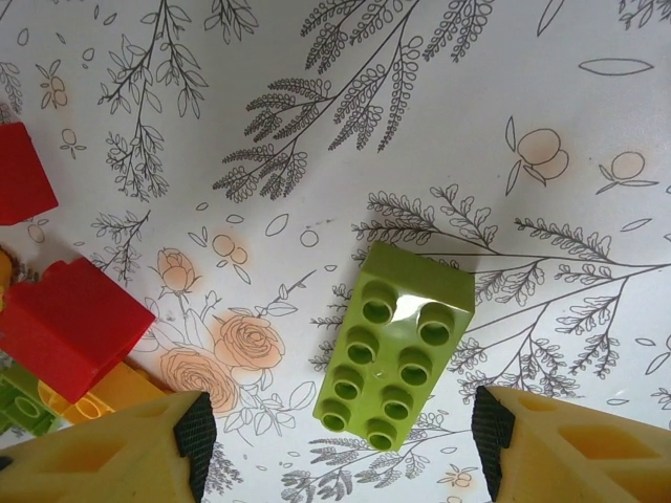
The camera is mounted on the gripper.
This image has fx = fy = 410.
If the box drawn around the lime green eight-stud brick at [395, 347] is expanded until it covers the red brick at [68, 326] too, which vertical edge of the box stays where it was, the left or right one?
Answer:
right
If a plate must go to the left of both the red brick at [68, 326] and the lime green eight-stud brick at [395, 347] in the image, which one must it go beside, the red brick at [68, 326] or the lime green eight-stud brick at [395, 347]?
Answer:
the red brick
